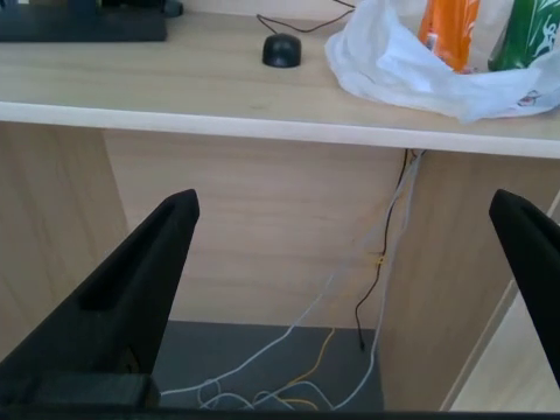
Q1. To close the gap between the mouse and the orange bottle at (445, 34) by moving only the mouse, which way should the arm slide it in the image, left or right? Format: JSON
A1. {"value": "right"}

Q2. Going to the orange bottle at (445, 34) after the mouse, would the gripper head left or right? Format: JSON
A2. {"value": "right"}

